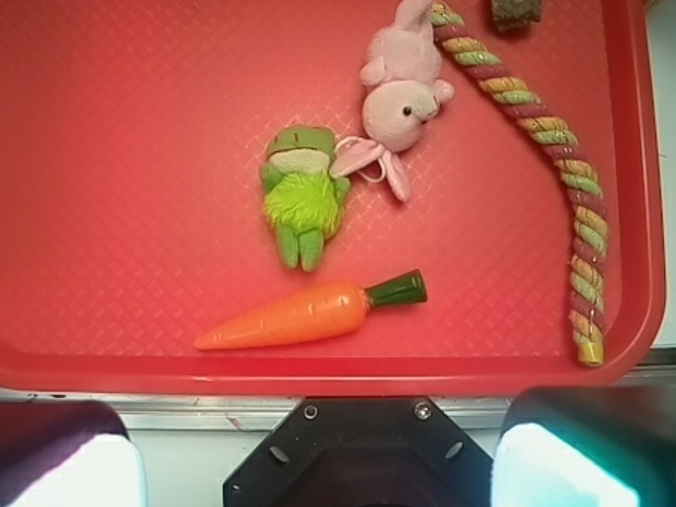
Input: what is distance of the green plush toy near (305, 190) to the camera
Use millimeters. Roughly is fine.
Output: ~255mm
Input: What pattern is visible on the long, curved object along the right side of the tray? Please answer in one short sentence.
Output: It has a twisted, spiral pattern of multicoloured stripes.
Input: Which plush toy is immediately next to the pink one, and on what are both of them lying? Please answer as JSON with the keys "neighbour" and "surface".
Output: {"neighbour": "green plush toy", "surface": "red tray"}
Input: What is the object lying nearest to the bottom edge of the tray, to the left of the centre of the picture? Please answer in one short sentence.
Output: It is an orange toy carrot with a green top.
